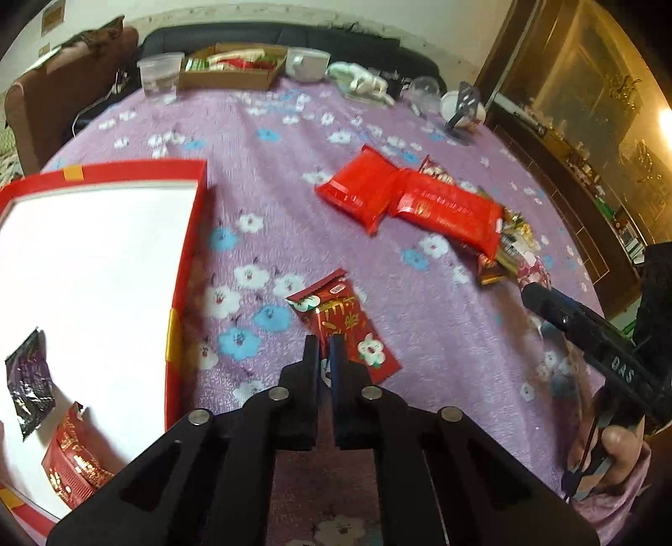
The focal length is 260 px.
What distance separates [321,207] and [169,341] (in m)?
0.151

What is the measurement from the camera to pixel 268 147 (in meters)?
0.235

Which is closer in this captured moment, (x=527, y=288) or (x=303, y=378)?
(x=303, y=378)

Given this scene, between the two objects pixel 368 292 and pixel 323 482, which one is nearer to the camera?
pixel 323 482

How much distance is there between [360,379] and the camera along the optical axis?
88 mm

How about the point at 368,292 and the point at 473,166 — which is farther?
the point at 473,166

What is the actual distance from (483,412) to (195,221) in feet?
0.758

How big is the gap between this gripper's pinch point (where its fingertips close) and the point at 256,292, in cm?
5.0

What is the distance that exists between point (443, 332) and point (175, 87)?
463mm

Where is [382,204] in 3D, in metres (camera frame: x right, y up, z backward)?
(0.049, 0.059, -0.206)

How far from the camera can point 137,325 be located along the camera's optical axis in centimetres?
11.4

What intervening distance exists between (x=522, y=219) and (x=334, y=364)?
0.251 metres

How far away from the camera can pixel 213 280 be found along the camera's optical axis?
0.480 ft

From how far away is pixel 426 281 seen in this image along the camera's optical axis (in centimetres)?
18.7

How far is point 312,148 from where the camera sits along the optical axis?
249 millimetres

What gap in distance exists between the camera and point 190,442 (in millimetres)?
53

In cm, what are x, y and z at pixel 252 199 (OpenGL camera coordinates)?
(-5.5, 5.9, -19.0)

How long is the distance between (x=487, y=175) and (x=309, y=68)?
1.223 ft

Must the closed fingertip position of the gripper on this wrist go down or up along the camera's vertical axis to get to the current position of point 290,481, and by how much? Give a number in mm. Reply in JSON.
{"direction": "down", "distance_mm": 64}

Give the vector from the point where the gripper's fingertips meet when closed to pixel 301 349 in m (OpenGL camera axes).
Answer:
(-0.011, -0.005, -0.007)

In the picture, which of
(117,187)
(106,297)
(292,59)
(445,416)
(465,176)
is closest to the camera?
(445,416)

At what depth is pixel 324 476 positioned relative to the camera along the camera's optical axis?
100 millimetres

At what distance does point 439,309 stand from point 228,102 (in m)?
0.359

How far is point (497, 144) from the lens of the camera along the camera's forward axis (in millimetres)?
496

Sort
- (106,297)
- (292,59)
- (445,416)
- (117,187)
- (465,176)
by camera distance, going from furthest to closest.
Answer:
(292,59)
(465,176)
(117,187)
(106,297)
(445,416)

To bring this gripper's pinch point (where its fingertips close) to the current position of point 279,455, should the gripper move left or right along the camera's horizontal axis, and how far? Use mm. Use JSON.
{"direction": "left", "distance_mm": 21}

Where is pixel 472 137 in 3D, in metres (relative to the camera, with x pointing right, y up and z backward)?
(0.340, 0.315, -0.456)
